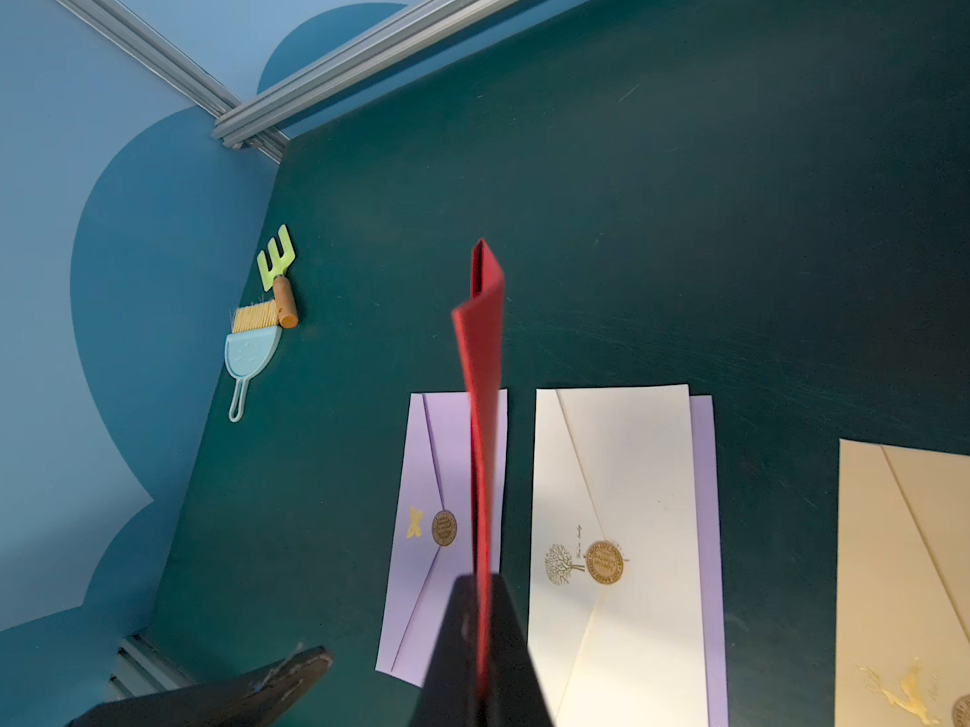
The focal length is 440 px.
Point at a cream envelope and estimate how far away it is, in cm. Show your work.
Position in the image: (618, 636)
Endpoints: (531, 585), (699, 576)
Span in pixels = √((699 - 531)² + (585 - 576)²) = 168 px
Real span ≈ 11.2 cm
Distance from the camera = focal length × real span / span in pixels = 440 × 11.2 / 168 = 29.3 cm
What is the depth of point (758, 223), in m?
0.314
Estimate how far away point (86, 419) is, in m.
0.560
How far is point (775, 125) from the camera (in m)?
0.327
